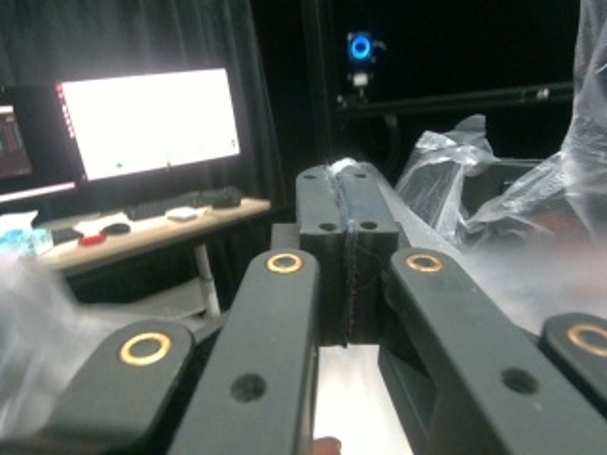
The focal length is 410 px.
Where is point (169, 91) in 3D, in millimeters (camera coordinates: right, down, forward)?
(-514, -522, 1588)

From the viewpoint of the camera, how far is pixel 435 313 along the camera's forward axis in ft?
0.212

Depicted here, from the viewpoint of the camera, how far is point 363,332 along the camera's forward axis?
0.314 ft

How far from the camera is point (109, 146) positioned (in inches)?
58.92

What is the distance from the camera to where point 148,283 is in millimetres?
1773

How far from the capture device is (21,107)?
1.336 meters

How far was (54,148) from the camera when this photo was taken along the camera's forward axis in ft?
4.599

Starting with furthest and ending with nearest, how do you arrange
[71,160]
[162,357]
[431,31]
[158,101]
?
[158,101] → [71,160] → [431,31] → [162,357]

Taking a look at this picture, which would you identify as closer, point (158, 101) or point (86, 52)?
point (158, 101)

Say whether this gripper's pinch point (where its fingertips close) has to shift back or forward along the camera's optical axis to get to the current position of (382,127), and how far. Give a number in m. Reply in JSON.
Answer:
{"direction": "forward", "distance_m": 1.293}

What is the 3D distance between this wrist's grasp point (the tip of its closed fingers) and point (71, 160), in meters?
1.574

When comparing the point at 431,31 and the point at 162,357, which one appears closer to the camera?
the point at 162,357

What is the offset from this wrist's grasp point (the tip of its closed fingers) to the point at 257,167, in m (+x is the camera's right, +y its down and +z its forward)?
(-0.243, -0.301, 2.006)

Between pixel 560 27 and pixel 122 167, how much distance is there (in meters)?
1.468

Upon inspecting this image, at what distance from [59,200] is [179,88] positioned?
613mm

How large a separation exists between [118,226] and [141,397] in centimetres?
138.5

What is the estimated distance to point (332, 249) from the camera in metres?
0.090

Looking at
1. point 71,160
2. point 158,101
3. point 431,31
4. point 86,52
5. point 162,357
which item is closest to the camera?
point 162,357

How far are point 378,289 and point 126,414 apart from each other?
5.9 cm

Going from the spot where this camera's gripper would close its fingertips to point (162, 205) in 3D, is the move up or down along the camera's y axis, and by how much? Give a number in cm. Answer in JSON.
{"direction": "up", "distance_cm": 7.6}

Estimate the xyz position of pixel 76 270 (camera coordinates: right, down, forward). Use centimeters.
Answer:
(-57.2, 10.8, 104.4)

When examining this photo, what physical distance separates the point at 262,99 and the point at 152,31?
0.607m

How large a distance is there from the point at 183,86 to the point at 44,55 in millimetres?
621

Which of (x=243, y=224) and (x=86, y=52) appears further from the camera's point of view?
(x=86, y=52)

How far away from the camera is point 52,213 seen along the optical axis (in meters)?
1.531

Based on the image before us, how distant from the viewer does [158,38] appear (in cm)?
191.8

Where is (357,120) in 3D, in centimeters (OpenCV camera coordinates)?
(18.6, -36.8, 141.2)
